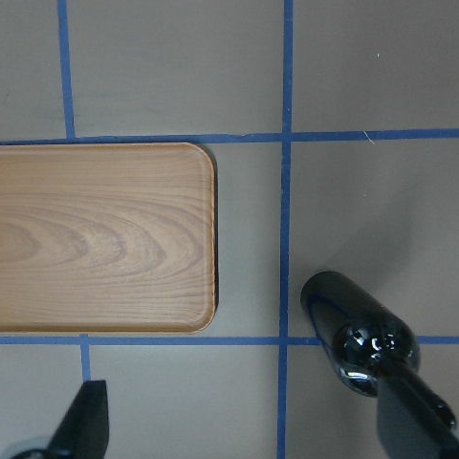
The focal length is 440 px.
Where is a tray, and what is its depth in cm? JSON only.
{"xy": [78, 238], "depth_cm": 52.1}
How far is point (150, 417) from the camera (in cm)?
55.8
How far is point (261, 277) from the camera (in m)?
0.522
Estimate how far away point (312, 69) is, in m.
0.479
